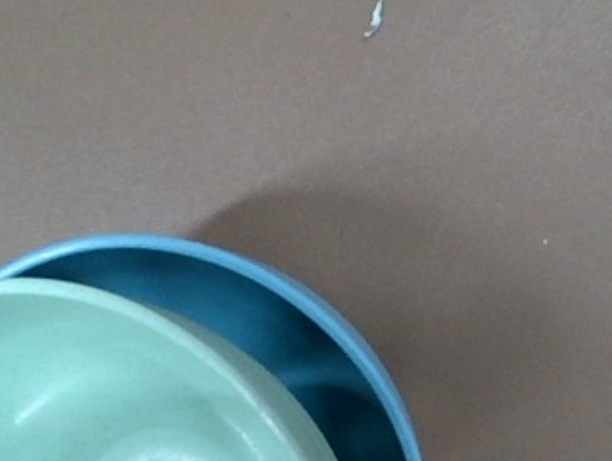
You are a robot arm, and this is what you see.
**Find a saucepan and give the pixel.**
I can't answer that: there isn't a saucepan in the photo.

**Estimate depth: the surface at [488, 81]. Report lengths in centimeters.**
20.2 centimetres

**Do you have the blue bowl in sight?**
yep

